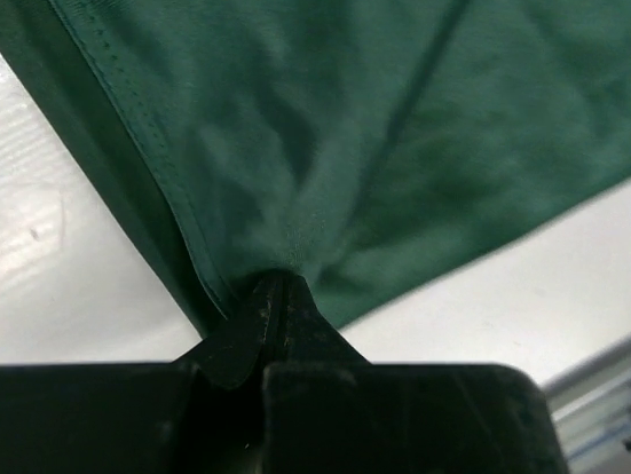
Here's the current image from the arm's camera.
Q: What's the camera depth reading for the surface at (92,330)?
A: 15.3 cm.
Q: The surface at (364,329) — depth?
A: 19.7 cm.
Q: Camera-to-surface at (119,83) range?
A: 11.7 cm.
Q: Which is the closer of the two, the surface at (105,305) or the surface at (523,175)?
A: The surface at (105,305).
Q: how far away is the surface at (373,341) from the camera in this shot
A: 20.3 cm.
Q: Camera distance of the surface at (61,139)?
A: 11.8 cm.
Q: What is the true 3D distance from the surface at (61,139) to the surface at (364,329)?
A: 13.7 cm.
